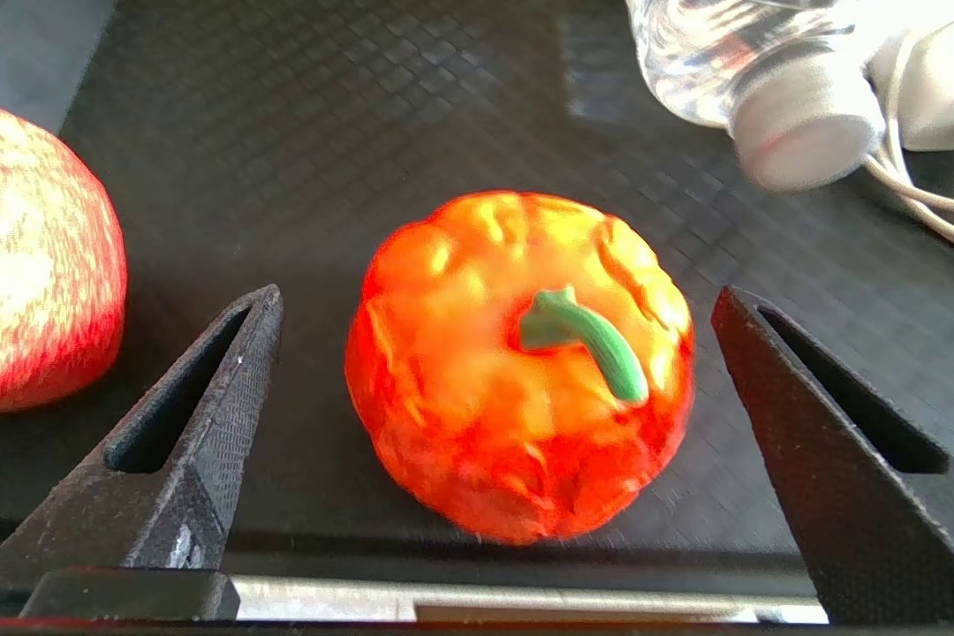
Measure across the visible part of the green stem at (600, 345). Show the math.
Physical size ~ 2.2 cm
Edge pixels: (530, 309), (641, 366)
Apparent size = sqrt((641 - 530)**2 + (366 - 309)**2) = 125 px
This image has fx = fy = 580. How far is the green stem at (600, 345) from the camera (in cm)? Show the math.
Depth = focal length * physical size / apparent size = 580 * 2.2 / 125 = 10.2 cm
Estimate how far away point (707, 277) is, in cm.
17.5
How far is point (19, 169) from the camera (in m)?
0.122
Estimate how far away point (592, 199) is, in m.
0.189
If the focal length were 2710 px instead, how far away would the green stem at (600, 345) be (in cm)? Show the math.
Depth = focal length * physical size / apparent size = 2710 * 2.2 / 125 = 47.7 cm
